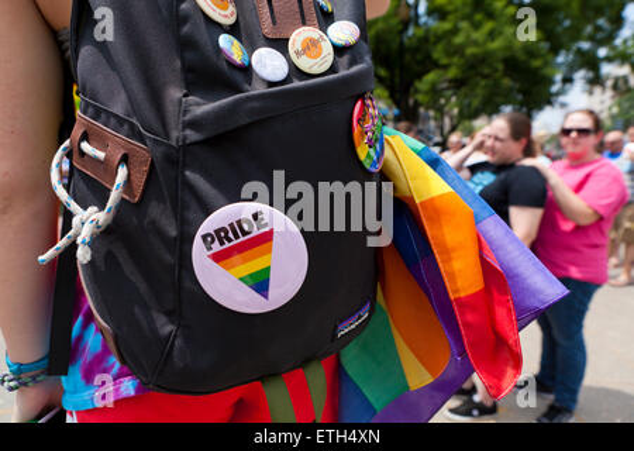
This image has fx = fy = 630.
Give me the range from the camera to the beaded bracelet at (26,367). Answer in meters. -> Around 0.603 meters.
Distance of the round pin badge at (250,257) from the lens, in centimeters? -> Depth: 51.3 centimeters.
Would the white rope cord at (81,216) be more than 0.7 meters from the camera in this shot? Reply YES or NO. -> NO
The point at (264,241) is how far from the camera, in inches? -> 20.1 inches.
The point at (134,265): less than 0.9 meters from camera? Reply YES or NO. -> YES
